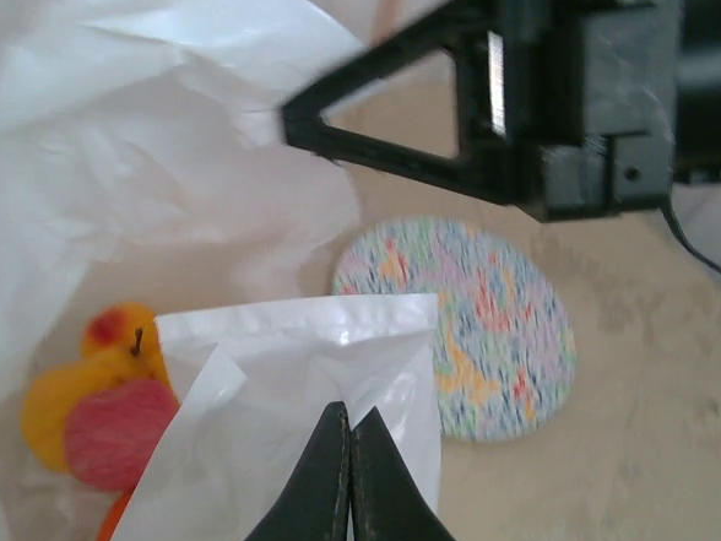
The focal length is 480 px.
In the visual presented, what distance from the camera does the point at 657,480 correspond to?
434mm

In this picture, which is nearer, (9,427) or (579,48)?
(579,48)

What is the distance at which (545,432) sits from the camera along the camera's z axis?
17.20 inches

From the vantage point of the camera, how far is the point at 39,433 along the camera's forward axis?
0.289 metres

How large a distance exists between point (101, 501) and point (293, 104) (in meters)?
0.306

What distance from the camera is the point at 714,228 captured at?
664 mm

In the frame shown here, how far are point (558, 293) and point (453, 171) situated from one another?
447 millimetres

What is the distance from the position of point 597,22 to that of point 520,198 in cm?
5.0

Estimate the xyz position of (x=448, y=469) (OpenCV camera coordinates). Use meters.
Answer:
(0.071, 0.162, 0.396)

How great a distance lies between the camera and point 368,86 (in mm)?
157

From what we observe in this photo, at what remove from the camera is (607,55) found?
10.6cm

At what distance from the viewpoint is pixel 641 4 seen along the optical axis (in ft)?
0.333

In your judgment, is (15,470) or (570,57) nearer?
(570,57)

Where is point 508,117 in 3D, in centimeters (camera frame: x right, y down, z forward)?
(4.2, -4.3, 13.5)

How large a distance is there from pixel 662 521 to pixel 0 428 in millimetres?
523

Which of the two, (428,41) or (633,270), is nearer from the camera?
(428,41)

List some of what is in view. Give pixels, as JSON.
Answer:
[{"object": "fruits", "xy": [95, 400]}]

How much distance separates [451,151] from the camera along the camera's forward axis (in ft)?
2.196
